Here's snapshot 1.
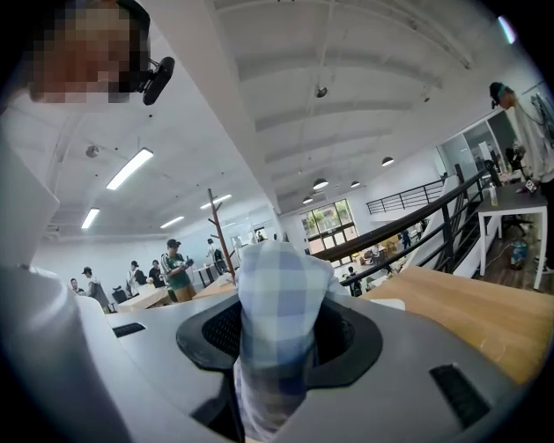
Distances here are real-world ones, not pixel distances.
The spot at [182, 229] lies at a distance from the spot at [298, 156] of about 563 cm.
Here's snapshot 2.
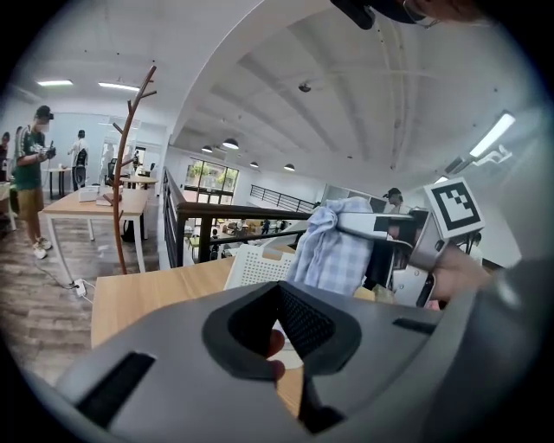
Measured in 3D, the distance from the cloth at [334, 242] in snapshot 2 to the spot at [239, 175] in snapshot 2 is 755 cm.
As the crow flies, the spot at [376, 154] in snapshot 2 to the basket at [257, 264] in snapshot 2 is 583 cm.
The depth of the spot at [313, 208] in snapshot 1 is 696 cm.
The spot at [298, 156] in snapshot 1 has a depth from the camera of 452 cm.
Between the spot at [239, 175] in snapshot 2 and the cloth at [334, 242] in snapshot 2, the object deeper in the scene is the spot at [239, 175] in snapshot 2.
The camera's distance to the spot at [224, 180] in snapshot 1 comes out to 449 cm.
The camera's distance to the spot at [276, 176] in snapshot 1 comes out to 548 cm.
